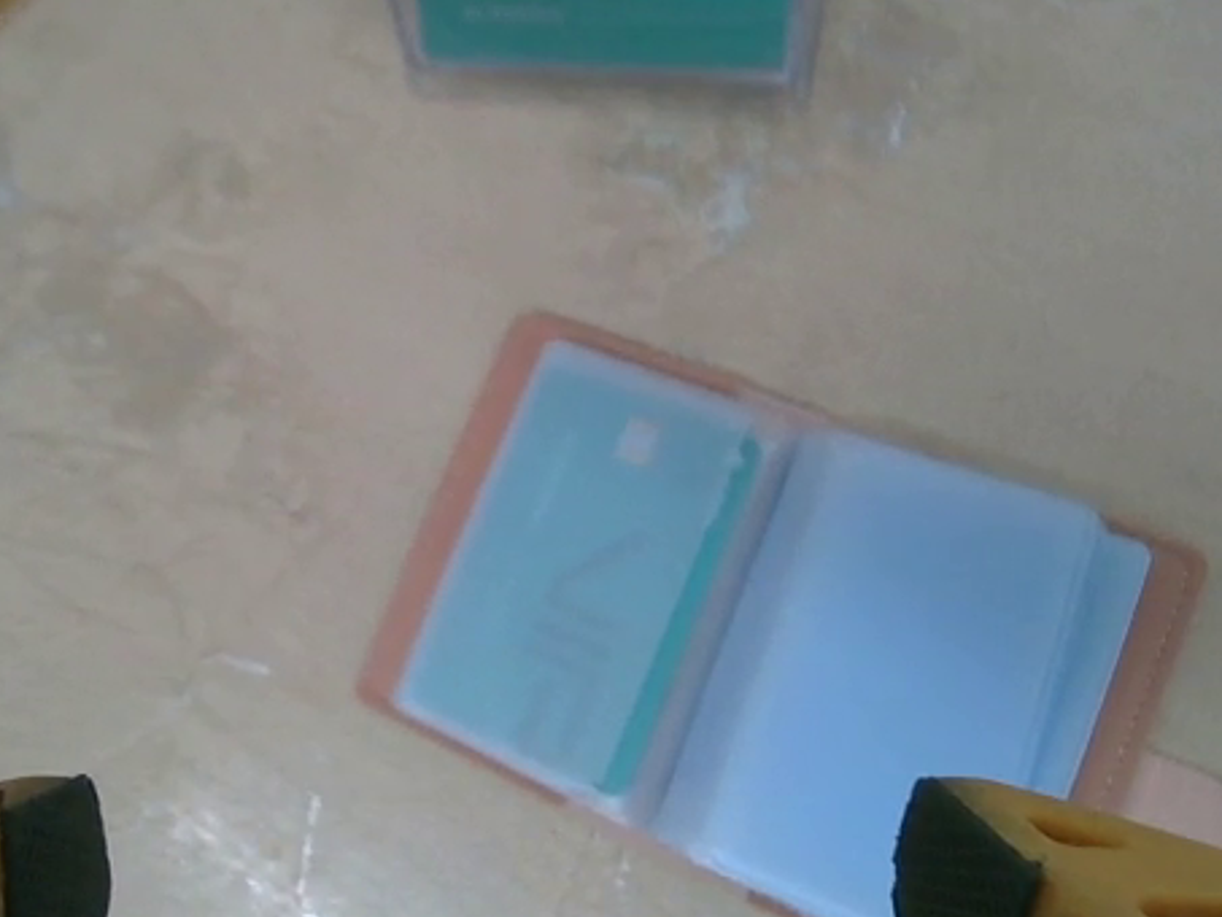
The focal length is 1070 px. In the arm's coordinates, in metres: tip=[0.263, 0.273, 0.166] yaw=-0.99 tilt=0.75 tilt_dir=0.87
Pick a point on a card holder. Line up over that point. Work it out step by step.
Card holder: pixel (716, 613)
Going straight down, the gripper lands at: (675, 755)
Gap right in the picture: about 0.010 m
Gap up in the picture: about 0.030 m
Picture right, in the arm's axes = (cos(yaw), sin(yaw)) = (cos(-0.99), sin(-0.99)) = (0.549, -0.836)
Picture up, in the arm's axes = (-sin(yaw), cos(yaw)) = (0.836, 0.549)
Move = gap right * picture right + gap up * picture up = 0.010 * (0.549, -0.836) + 0.030 * (0.836, 0.549) = (0.031, 0.008) m
New position = tip + move = (0.263, 0.273) + (0.031, 0.008) = (0.294, 0.281) m
Length of the move = sqrt(0.031^2 + 0.008^2) = 0.032 m
Lined up before moving (within 0.02 m)? 0.032 >= 0.02, so no
